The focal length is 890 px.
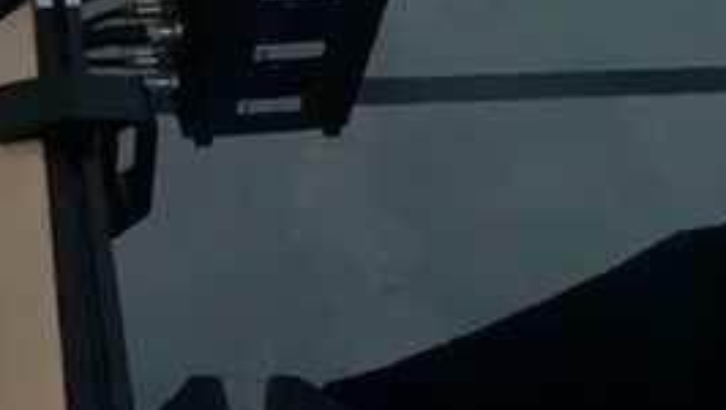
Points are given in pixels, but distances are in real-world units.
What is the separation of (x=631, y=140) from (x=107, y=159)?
143.5 centimetres

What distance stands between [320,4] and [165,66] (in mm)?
111

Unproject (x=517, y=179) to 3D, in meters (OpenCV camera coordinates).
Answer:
(0.239, -0.039, 1.528)

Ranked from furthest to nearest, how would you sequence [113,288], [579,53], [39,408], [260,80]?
[579,53], [260,80], [113,288], [39,408]

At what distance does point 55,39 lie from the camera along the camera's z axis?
0.358 meters

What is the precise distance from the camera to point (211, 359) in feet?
3.814

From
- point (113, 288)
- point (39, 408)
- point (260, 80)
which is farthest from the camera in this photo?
point (260, 80)

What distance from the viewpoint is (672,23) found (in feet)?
6.292

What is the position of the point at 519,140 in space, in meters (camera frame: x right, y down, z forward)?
(0.252, -0.105, 1.590)

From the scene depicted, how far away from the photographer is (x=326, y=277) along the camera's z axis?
1301mm

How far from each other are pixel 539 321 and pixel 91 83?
1.374 ft

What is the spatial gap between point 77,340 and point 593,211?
52.21 inches

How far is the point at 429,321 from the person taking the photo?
50.97 inches

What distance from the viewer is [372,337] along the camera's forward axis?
49.28 inches

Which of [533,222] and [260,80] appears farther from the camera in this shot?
[533,222]

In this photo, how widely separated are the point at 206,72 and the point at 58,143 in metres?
0.244

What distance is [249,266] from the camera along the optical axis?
4.206 feet

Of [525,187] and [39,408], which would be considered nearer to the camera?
[39,408]

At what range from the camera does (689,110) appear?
1.745m

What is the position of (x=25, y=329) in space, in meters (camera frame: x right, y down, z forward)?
(-0.108, 0.040, 0.268)

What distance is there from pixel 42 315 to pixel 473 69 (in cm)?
147.4

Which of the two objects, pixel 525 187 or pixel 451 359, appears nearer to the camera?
pixel 451 359

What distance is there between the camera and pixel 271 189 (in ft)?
4.556
